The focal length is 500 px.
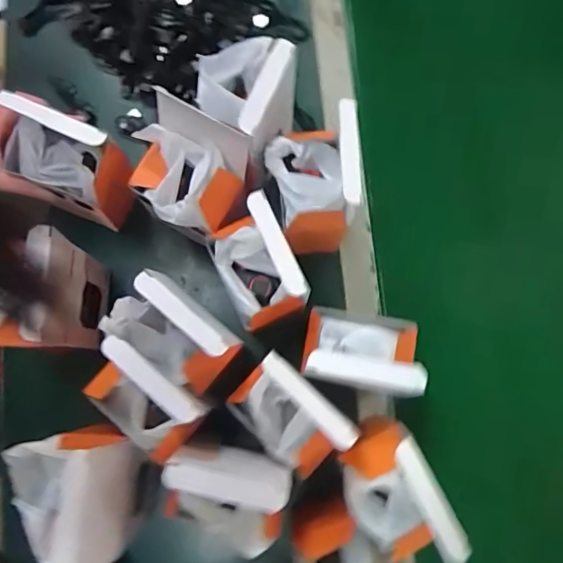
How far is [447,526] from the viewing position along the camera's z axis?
1.230 feet

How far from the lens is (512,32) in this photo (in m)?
0.794

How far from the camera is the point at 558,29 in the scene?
0.761 m

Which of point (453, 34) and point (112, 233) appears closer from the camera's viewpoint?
point (112, 233)

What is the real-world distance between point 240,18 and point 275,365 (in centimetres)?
42.1

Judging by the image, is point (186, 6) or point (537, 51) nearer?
point (186, 6)

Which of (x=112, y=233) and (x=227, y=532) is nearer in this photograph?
(x=227, y=532)

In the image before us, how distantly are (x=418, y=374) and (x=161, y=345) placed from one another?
21.6 cm

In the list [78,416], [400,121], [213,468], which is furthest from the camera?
[400,121]

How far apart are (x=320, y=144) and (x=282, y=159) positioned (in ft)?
0.139

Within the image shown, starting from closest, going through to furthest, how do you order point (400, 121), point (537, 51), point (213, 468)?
point (213, 468)
point (537, 51)
point (400, 121)

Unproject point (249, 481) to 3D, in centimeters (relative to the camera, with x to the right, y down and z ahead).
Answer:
(-2.5, 15.4, 38.7)

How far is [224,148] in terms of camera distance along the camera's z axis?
1.553ft

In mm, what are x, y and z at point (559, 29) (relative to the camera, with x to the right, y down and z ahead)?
(421, -383, 760)

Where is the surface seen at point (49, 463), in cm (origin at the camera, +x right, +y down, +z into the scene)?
(-20.3, 16.0, 44.0)

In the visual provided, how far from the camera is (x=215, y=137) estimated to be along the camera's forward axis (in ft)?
1.538

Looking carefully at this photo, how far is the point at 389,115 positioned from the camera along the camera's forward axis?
1010 mm

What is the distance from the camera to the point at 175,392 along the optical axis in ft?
1.301

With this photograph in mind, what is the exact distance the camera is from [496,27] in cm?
80.1

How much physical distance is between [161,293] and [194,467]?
13.9 centimetres

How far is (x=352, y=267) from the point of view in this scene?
23.14 inches

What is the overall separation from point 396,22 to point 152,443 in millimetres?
784

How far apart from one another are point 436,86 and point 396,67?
8.1 centimetres
